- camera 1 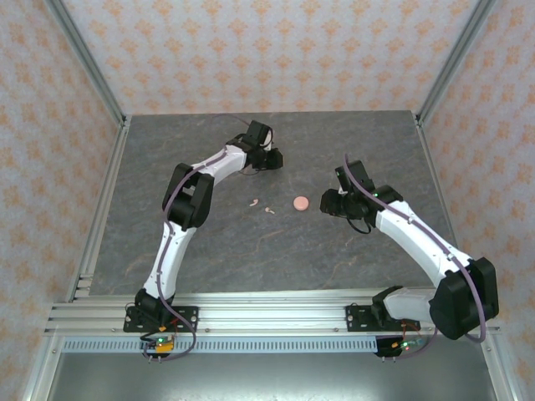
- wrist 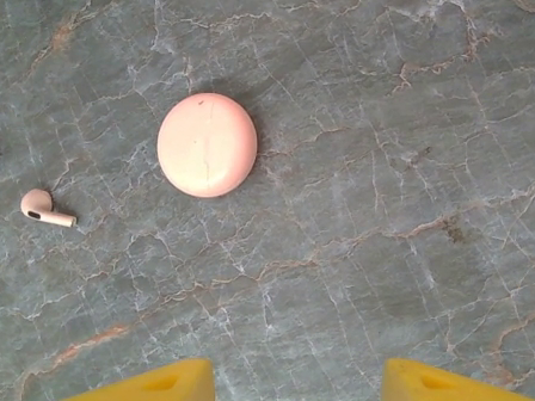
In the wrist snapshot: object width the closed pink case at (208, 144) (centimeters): 4.9
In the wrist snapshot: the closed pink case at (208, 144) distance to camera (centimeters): 21.2
